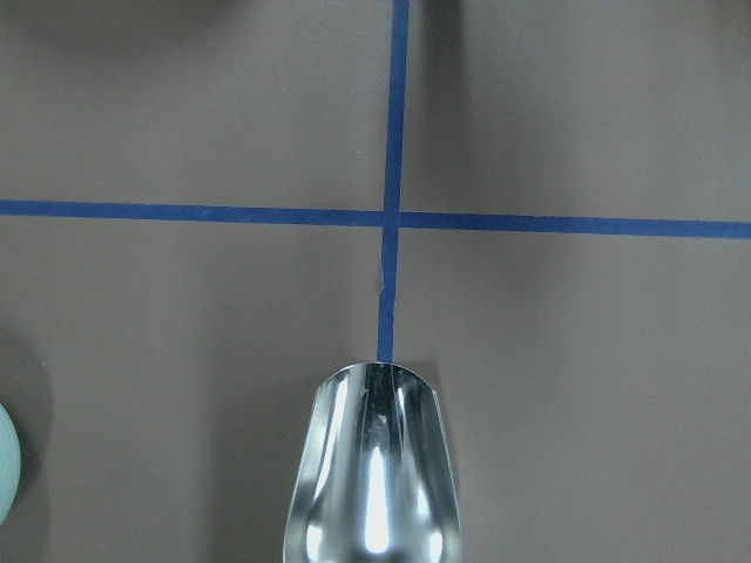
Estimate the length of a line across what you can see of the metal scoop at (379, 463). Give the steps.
Physical size ≈ 8.7 cm
Edges: (300, 463), (448, 463)
Apparent size = 448 - 300 = 148 px
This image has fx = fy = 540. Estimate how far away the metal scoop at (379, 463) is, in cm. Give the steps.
Distance from the camera = focal length · physical size / apparent size = 540 · 8.7 / 148 = 31.7 cm
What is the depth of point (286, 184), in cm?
34.7
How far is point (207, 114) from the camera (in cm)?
35.1
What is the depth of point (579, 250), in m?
0.335
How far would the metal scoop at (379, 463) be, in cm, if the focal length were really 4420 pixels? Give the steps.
Distance from the camera = focal length · physical size / apparent size = 4420 · 8.7 / 148 = 259.8 cm
